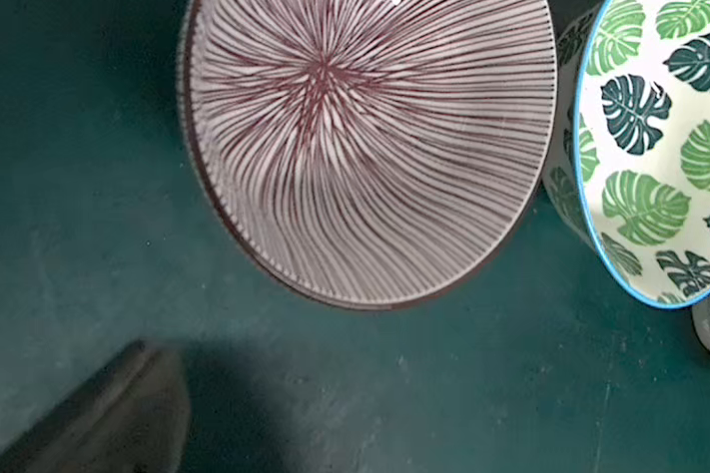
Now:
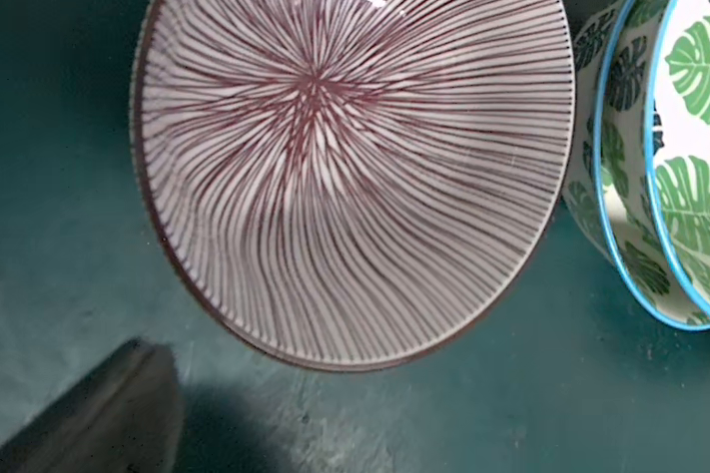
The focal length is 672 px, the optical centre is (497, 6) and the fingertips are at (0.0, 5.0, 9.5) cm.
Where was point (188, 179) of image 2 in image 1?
[215, 141]
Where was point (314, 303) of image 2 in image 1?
[323, 254]
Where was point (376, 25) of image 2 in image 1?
[381, 18]
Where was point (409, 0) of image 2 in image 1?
out of view
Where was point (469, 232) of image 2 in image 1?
[459, 202]
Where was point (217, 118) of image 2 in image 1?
[238, 92]
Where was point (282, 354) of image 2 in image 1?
[300, 287]
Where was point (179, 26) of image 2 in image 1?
[213, 6]
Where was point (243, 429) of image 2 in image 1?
[250, 386]
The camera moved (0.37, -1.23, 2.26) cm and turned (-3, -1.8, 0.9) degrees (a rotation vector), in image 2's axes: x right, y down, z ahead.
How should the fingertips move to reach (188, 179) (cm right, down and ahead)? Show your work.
In image 1: (215, 141)
Lens distortion: small
With the camera's turn undone = (215, 141) rotated by (3, 1.8, -0.9) degrees = (244, 107)
Parallax in y = 107 - 179 = -72 px
Pixels from centre = 107 - 6 = 101 px
Depth = (focal length * move down - pixels from centre * move ahead) / parallax = (672 * (-1.23) - 101 * 2.26) / (-72) = (-826.56 - 228.26) / (-72) = -1054.82 / (-72) = 14.7 cm
Right of the camera: about -6.8 cm
Down from the camera: about 3.5 cm
Offset = (right, down, depth) - fingertips = (-6.8, 3.5, 14.7) - (0.0, 5.0, 9.5) = (-6.8, -1.5, 5.2) cm
Would the fingertips close on that exact spot? no
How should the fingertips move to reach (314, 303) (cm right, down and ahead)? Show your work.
In image 1: (323, 254)
Lens distortion: small
With the camera's turn undone = (323, 254) rotated by (3, 1.8, -0.9) degrees = (352, 216)
Parallax in y = 216 - 303 = -87 px
Pixels from centre = 216 - 6 = 210 px
Depth = (focal length * move down - pixels from centre * move ahead) / parallax = (672 * (-1.23) - 210 * 2.26) / (-87) = (-826.56 - 474.6) / (-87) = -1301.16 / (-87) = 15.0 cm
Right of the camera: about -4.1 cm
Down from the camera: about 6.2 cm
Offset = (right, down, depth) - fingertips = (-4.1, 6.2, 15.0) - (0.0, 5.0, 9.5) = (-4.1, 1.2, 5.5) cm
Would the fingertips close on that exact spot? no
